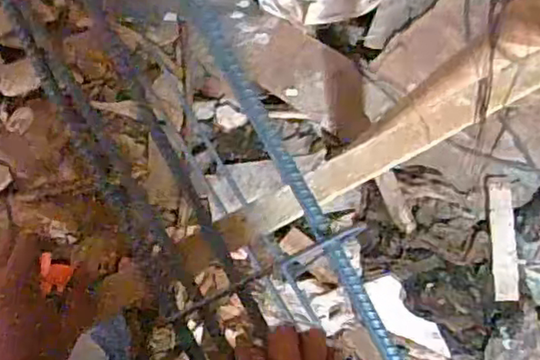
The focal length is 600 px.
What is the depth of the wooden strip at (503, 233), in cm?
132.0
